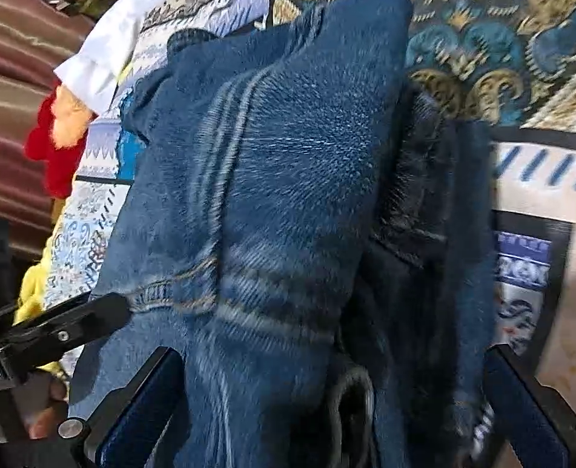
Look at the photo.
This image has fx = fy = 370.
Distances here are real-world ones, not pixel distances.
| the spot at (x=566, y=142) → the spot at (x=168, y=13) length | 49.4 centimetres |
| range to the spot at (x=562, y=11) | 9.3 centimetres |
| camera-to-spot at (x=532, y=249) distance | 10.7 centimetres |
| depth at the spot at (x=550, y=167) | 10.5 centimetres |
